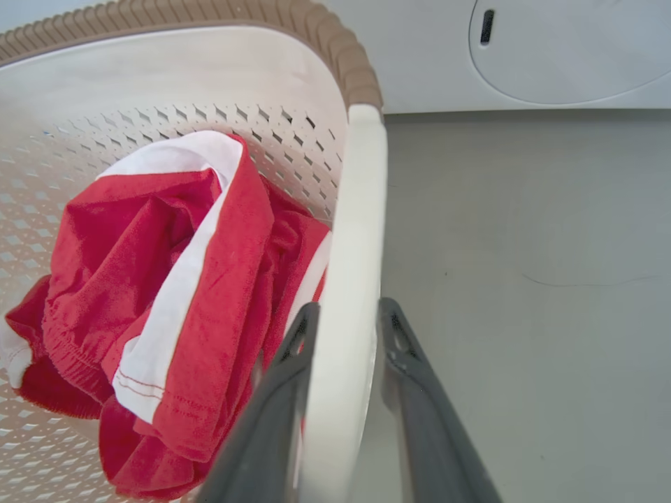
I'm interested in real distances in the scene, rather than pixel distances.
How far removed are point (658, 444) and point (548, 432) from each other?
0.058 m

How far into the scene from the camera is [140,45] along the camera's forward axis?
0.478 feet

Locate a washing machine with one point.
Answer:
[560,55]

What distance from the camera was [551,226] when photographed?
0.220 meters

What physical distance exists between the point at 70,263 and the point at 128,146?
0.246 ft

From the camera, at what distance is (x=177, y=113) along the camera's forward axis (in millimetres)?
172

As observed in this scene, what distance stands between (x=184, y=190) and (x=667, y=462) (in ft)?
0.943

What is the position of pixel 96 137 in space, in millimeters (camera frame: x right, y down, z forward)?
(-128, -61, 186)

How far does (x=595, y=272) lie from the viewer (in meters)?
0.204

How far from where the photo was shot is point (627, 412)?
7.01 inches

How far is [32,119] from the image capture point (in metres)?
0.177

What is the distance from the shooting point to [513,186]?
0.234 m

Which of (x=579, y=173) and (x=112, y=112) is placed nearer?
(x=112, y=112)

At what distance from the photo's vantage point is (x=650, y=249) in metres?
0.200

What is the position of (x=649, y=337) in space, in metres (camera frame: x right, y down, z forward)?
(0.184, 0.050, 0.186)

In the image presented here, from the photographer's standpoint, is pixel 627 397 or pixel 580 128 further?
pixel 580 128

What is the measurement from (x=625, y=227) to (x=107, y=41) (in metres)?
0.293

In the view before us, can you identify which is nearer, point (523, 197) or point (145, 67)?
point (145, 67)
